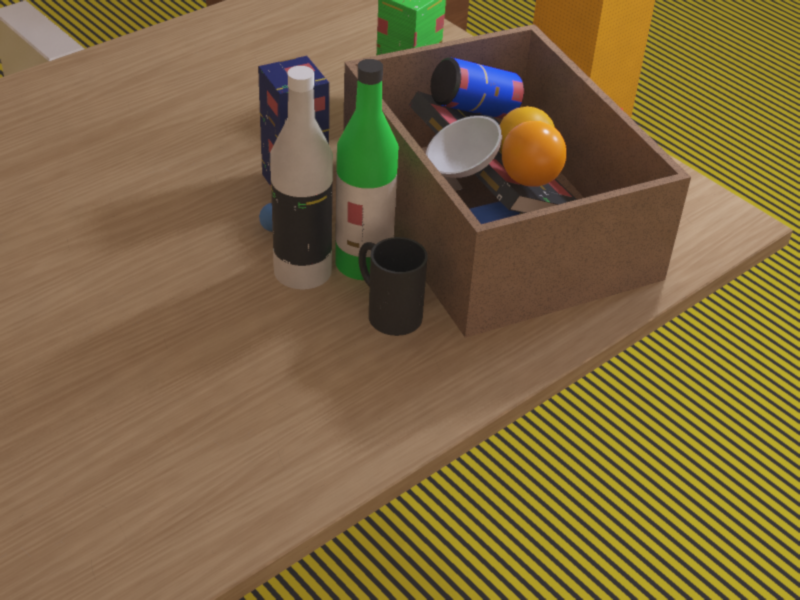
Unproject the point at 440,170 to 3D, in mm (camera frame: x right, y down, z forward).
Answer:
(53, -168, 1584)

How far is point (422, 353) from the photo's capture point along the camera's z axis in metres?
1.506

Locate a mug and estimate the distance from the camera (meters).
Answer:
(395, 289), 1.475 meters

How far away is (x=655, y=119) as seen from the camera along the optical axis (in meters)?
3.580

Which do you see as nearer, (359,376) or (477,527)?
(359,376)

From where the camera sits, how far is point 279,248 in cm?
155.3

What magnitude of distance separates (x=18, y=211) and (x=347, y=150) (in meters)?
0.503

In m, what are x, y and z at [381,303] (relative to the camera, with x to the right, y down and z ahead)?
(-0.023, 0.004, 1.498)

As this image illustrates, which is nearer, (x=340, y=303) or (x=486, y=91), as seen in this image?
(x=340, y=303)

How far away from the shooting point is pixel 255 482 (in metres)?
1.344

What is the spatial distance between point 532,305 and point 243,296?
37.0cm

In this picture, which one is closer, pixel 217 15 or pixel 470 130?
pixel 470 130

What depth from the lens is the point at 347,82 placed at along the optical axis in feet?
5.547

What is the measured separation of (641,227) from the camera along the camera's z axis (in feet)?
5.047

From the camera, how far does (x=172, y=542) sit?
4.197 feet

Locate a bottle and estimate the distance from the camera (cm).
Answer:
(301, 191), 147.8 cm

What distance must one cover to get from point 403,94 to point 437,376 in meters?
0.473

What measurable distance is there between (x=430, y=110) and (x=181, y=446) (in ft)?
1.923

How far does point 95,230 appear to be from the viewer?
1.653 m
